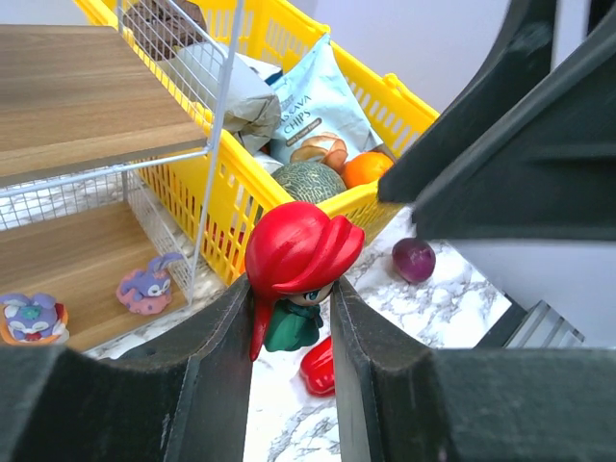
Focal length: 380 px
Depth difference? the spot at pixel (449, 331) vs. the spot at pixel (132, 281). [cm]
Estimated 15.9 centimetres.
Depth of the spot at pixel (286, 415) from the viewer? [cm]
Close to 5.4 centimetres.
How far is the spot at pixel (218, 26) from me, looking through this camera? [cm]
I'd estimate 60.5 centimetres.
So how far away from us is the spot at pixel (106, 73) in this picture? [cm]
Depth: 31.7 centimetres.
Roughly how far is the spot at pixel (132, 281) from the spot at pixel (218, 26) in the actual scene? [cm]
approx 43.2 centimetres
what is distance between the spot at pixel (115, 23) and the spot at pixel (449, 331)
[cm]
~59.9 centimetres
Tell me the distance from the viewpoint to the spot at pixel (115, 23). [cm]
39.7 centimetres.
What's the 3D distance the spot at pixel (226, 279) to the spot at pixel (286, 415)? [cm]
My estimate is 44.4 centimetres.
